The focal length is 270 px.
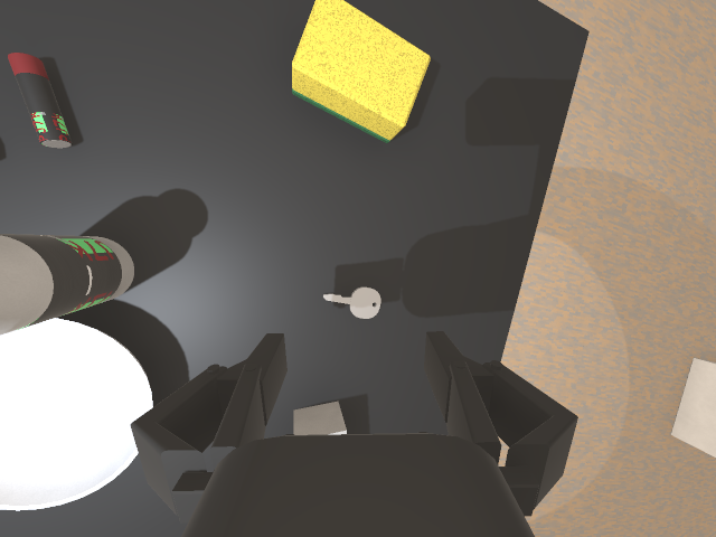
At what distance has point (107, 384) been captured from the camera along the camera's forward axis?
7.74 inches

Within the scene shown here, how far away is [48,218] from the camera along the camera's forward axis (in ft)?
0.60

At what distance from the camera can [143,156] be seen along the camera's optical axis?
19.2 cm

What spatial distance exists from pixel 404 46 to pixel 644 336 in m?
1.67

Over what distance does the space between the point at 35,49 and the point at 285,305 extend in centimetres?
22.9

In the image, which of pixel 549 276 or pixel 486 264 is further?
pixel 549 276

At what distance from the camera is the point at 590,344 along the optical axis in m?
1.14

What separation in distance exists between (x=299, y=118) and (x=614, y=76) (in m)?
1.45

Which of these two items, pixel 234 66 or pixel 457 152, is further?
pixel 457 152

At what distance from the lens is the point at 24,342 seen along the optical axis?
0.18 metres

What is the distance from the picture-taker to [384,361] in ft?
0.82

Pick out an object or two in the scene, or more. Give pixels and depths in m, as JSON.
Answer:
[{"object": "bottle", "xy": [57, 276], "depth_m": 0.133}, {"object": "battery", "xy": [39, 100], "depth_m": 0.165}, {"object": "sponge", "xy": [357, 69], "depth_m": 0.185}, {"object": "key", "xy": [359, 301], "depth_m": 0.236}, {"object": "bowl", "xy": [65, 413], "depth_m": 0.192}]

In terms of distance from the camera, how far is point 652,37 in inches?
41.90

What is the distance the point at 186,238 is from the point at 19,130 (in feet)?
0.38

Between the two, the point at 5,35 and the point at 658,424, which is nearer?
the point at 5,35

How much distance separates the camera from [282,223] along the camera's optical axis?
21.8cm

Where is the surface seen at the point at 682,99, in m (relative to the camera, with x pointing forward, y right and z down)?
(1.132, 1.345, -0.701)

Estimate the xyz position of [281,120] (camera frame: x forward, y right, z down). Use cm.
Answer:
(21.1, -5.9, -11.4)
